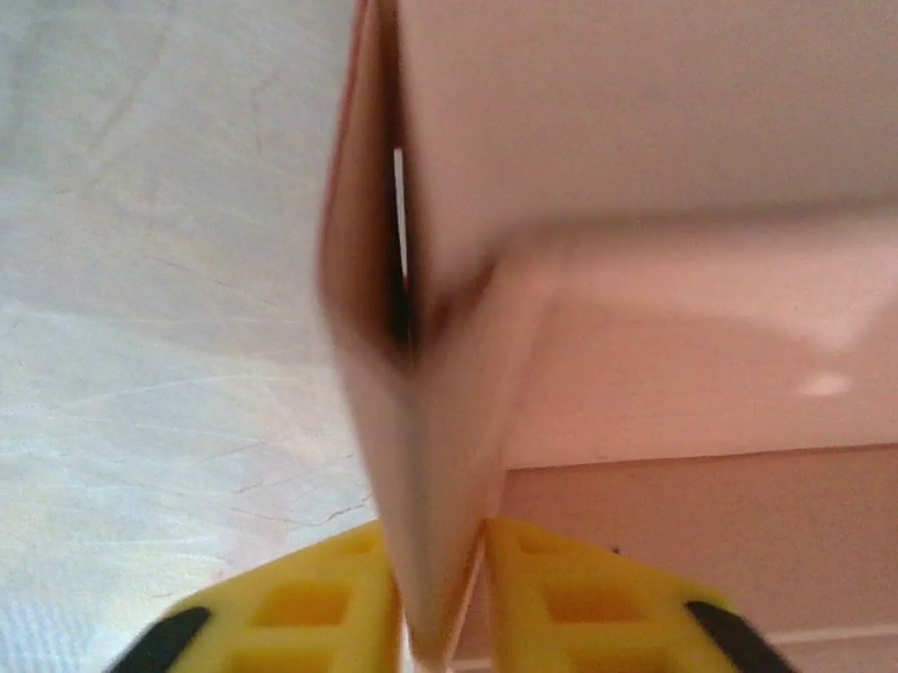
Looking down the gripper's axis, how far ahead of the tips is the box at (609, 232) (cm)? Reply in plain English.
The box at (609, 232) lies ahead of the gripper tips, along the gripper axis, by 2.1 cm.
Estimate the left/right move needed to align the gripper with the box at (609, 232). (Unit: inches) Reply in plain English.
To line the gripper up with the box at (609, 232), it needs to move 1.1 in right.
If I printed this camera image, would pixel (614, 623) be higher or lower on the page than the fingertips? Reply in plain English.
Pixel (614, 623) is lower in the camera image.
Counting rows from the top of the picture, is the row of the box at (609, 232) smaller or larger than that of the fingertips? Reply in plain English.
The row number is smaller for the box at (609, 232).
